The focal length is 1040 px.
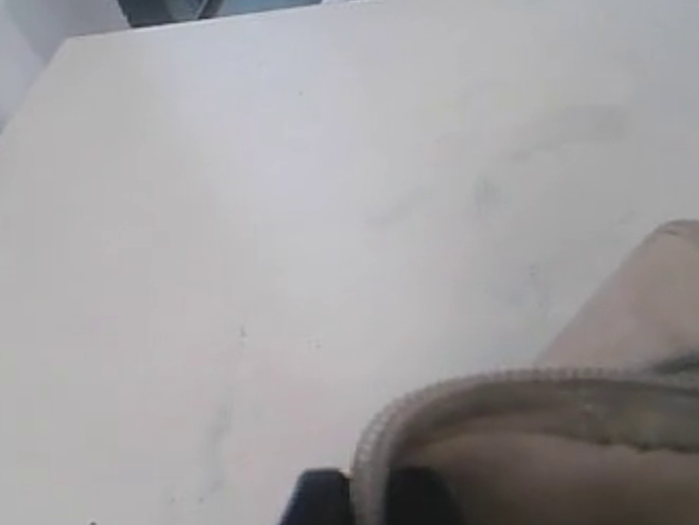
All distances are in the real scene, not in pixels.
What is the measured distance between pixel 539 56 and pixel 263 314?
0.711 ft

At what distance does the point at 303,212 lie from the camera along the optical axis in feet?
1.83

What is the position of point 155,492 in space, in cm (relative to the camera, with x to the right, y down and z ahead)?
(-8.4, 9.9, 45.0)

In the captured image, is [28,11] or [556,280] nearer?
[556,280]

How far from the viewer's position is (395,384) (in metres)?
0.45

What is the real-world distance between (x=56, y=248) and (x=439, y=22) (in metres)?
0.27

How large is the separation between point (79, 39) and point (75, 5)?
0.243ft

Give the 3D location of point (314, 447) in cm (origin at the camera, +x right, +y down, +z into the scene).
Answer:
(-1.5, 7.8, 43.6)

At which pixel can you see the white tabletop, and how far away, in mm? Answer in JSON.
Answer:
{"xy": [314, 191], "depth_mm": 567}

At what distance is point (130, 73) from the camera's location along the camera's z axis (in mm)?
754

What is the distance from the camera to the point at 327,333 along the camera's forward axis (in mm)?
483

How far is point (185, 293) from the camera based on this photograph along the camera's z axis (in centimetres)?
54.3

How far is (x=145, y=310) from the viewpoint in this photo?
546 millimetres

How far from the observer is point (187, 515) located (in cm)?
43.4

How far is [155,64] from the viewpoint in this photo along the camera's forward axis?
2.449 feet

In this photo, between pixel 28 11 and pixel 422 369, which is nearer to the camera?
pixel 422 369

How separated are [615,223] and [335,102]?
215 mm

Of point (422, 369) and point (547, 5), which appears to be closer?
point (422, 369)
